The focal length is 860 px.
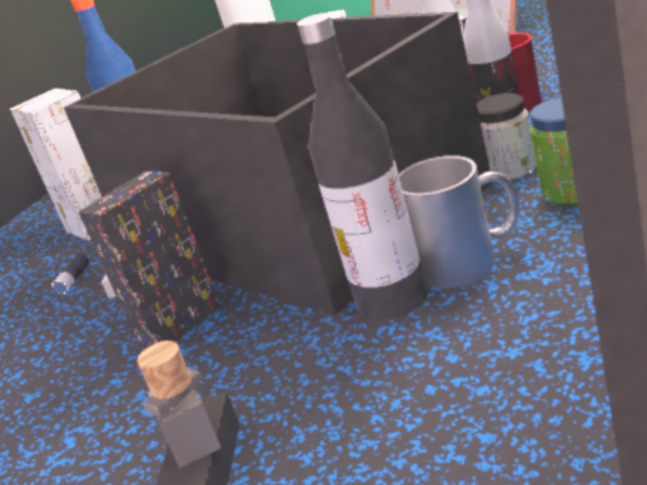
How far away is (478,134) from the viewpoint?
1029 mm

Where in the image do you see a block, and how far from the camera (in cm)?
(189, 430), 67.8 cm

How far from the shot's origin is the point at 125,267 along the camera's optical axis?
87.7 centimetres

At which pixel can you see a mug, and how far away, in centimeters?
(453, 218), 84.4 centimeters

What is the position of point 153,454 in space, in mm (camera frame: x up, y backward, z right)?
(-191, -776, -153)

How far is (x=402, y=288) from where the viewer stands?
849mm

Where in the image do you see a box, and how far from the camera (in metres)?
[58, 156], 1.204 metres

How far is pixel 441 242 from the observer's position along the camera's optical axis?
2.812 ft

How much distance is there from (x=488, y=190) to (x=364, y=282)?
0.915 feet

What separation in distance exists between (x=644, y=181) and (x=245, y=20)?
4.025ft

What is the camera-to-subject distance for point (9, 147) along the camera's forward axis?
1.428 m

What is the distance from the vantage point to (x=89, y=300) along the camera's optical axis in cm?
108.5

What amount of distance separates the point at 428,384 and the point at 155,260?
32.4 cm

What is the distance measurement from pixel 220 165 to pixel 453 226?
25.0 cm

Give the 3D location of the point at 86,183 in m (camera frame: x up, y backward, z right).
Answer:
(0.086, -1.239, -0.341)

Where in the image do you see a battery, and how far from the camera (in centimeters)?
(70, 273), 113.1 centimeters

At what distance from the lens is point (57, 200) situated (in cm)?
127.2

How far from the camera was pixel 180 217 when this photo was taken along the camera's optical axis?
3.015 ft
